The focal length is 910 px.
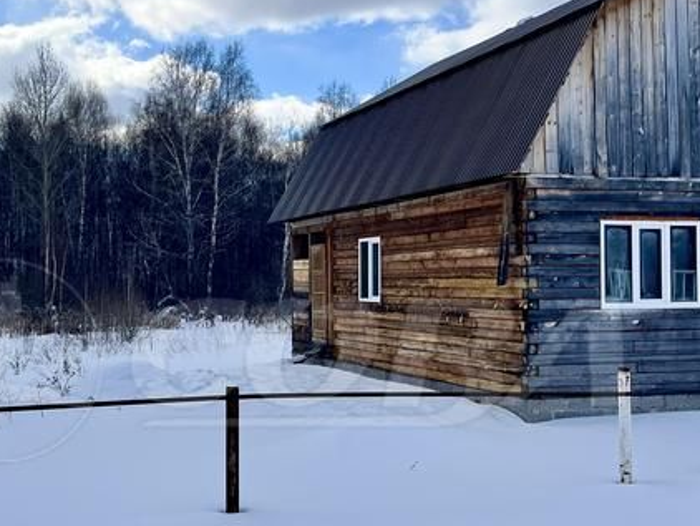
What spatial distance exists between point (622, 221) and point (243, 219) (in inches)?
1408

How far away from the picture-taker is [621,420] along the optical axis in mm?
9150

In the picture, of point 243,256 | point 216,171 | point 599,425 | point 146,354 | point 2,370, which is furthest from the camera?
point 243,256

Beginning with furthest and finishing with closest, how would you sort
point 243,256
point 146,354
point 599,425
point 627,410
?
1. point 243,256
2. point 146,354
3. point 599,425
4. point 627,410

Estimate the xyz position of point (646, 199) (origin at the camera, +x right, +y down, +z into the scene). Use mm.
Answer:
(4504, -962, 14205)

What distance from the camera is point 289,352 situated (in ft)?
77.8

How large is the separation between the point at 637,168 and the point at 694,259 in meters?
1.79

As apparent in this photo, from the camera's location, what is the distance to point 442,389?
51.1 feet

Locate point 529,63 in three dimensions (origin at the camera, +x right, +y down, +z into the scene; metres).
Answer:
(2.84, -3.16, 14.66)

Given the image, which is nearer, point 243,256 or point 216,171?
point 216,171

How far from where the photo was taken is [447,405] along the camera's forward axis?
14.9 metres

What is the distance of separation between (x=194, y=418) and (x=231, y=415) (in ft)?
21.0

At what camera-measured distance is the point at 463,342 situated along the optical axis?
15149mm

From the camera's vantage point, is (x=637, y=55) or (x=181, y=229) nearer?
(x=637, y=55)

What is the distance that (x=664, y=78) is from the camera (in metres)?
14.3

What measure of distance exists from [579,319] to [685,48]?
4.56 metres

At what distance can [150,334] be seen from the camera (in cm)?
2533

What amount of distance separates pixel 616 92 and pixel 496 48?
2.75m

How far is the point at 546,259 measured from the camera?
1359 centimetres

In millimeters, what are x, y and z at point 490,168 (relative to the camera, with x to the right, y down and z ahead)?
(2075, -1409, 13699)

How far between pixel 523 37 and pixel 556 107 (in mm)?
2191

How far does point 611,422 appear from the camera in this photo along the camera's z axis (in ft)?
44.7

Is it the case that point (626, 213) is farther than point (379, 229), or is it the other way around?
point (379, 229)
